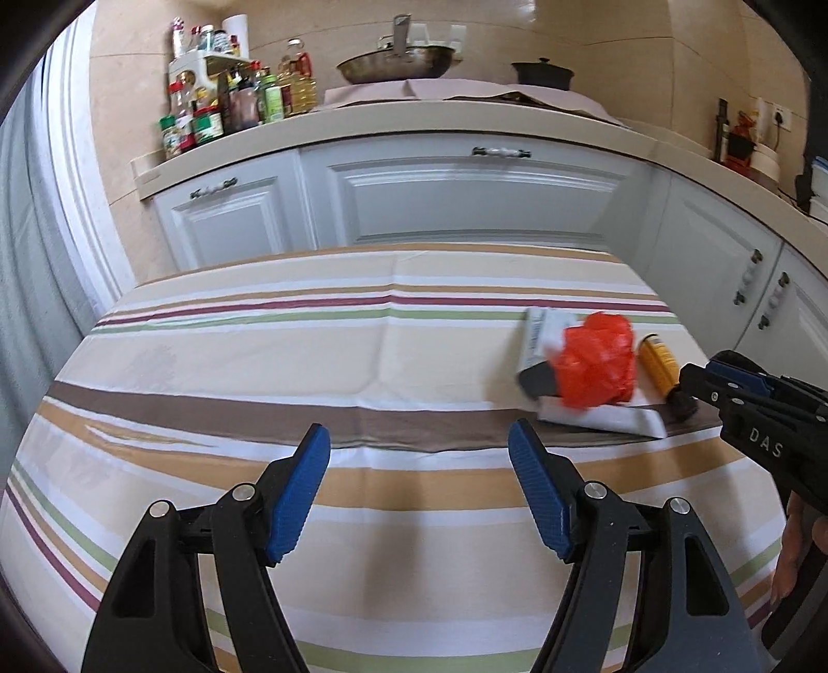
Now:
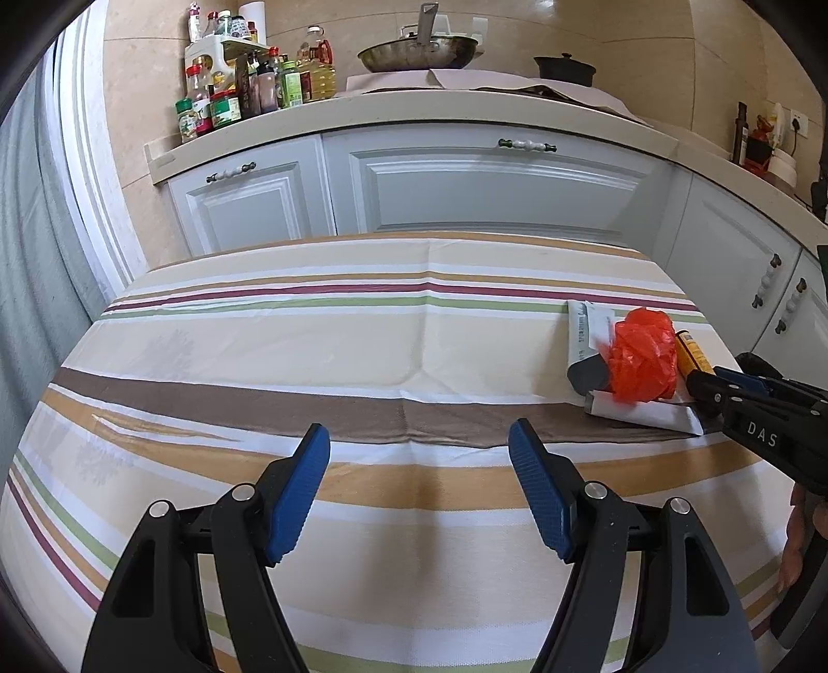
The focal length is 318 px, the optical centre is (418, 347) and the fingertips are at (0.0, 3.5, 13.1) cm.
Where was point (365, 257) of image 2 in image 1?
[335, 271]
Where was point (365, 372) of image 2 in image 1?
[327, 383]
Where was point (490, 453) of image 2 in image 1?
[437, 458]
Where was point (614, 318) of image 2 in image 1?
[573, 323]
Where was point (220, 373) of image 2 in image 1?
[199, 385]
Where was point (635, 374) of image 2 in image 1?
[581, 380]
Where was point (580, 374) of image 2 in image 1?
[531, 380]
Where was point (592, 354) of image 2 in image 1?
[540, 361]
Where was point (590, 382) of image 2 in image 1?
[540, 388]
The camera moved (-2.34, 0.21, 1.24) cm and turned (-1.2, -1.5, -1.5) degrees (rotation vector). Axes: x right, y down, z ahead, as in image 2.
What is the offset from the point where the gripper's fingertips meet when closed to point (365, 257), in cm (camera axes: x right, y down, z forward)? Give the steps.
Match in image 1: (335, 271)
Lens distortion: too large to triangulate
Depth by eye ≈ 31.2 cm
Right of the camera ≈ -5.5 cm
Down from the camera ≈ -9.2 cm
From the fingertips = (right, down, depth) - fingertips = (-5.5, -9.2, 31.2) - (0.0, 3.5, 13.1) = (-5.5, -12.7, 18.1) cm
Between the fingers? no
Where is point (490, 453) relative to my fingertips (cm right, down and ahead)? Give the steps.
Match in image 1: (437, 458)
Lens distortion: small
With the camera's turn undone = (437, 458) rotated by (1.2, 1.5, 1.5) degrees = (442, 451)
Shift in x = 442 - 490 = -48 px
Pixels from centre = 442 - 418 = 24 px
Depth = (focal length · move right - pixels from centre · move ahead) / shift = (318 · (-2.34) - 24 · 1.24) / (-48) = (-744.12 - 29.76) / (-48) = -773.88 / (-48) = 16.1 cm
Right of the camera ≈ 3.8 cm
Down from the camera ≈ 5.7 cm
From the fingertips = (right, down, depth) - fingertips = (3.8, 5.7, 16.1) - (0.0, 3.5, 13.1) = (3.8, 2.2, 3.0) cm
Between the fingers? no
